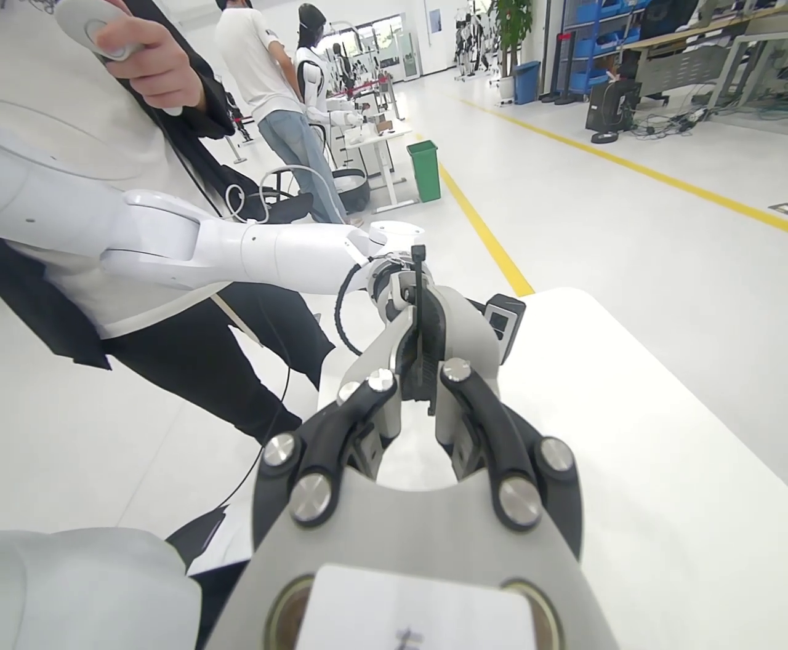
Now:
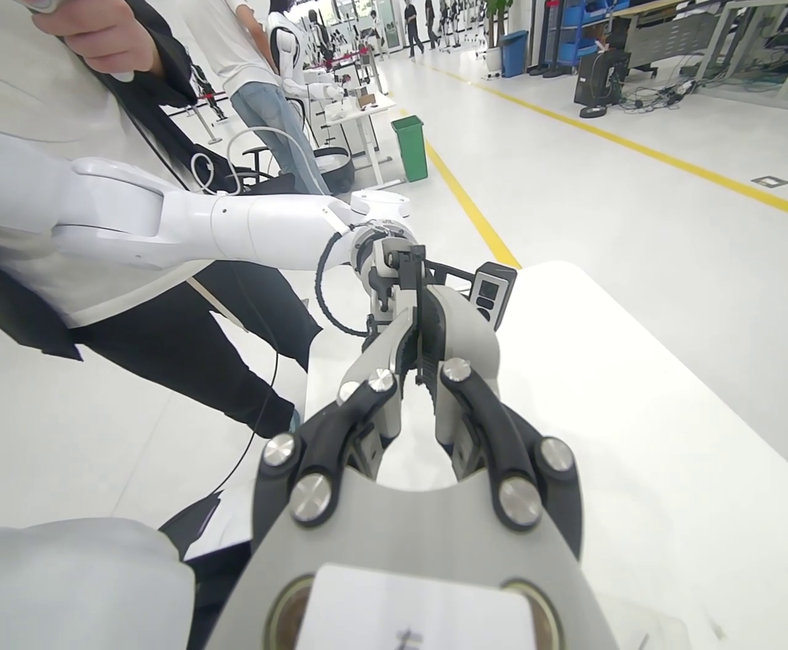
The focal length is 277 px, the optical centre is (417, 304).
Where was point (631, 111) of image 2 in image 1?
[643, 137]
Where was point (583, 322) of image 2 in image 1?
[593, 350]
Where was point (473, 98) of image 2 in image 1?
[486, 124]
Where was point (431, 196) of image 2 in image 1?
[443, 216]
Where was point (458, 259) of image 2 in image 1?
[469, 284]
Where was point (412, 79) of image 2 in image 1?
[428, 106]
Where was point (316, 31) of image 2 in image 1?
[339, 62]
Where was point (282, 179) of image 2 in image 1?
[301, 198]
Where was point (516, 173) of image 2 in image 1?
[527, 195]
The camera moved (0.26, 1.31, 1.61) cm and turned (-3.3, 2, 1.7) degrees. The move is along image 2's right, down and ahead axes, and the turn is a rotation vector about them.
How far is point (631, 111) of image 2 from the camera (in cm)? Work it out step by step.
Match in image 1: (643, 137)
Lens distortion: small
Without the rotation = (643, 137) rotated by (3.3, -2, -1.7) degrees = (630, 113)
Shift in y = 113 - 111 = 2 px, too small to triangulate
Depth by eye: about 277.0 cm
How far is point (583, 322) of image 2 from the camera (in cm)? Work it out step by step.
Match in image 1: (593, 350)
Lens distortion: small
Without the rotation = (593, 350) rotated by (3.3, -2, -1.7) degrees = (580, 328)
Shift in y = 328 - 322 = 6 px, too small to triangulate
Depth by eye: about 50.1 cm
